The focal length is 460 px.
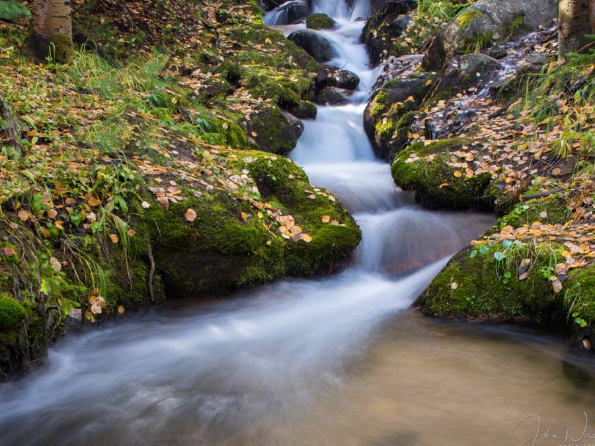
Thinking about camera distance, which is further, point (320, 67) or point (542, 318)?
point (320, 67)

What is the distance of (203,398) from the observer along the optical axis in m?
3.22

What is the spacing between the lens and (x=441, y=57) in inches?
375

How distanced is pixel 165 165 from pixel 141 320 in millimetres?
1735

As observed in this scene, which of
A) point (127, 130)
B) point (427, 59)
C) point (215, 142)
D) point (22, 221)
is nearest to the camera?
point (22, 221)

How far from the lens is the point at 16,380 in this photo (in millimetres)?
3135

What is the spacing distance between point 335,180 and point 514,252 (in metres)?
3.53

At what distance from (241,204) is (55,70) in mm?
3818

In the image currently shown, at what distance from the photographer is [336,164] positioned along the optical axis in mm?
8518

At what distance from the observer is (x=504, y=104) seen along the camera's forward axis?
7368 millimetres

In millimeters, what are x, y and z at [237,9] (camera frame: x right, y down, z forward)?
(-1716, -6107, 12996)

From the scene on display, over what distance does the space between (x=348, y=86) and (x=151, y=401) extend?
9355 mm

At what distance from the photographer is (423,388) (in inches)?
127

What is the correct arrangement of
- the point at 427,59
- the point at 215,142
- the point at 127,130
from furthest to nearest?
the point at 427,59
the point at 215,142
the point at 127,130

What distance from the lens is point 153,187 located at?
461cm

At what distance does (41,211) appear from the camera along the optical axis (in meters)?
3.81

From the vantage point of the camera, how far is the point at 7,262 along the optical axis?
3.34 meters

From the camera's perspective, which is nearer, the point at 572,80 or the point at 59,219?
the point at 59,219

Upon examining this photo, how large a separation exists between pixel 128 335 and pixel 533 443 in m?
3.16

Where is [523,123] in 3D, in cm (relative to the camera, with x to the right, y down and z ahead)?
(321, -141, 655)

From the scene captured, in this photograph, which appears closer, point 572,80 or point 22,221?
point 22,221

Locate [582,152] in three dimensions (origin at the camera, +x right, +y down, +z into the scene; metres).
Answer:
(3.28, -0.82, 5.32)

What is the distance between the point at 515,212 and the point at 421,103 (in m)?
4.12
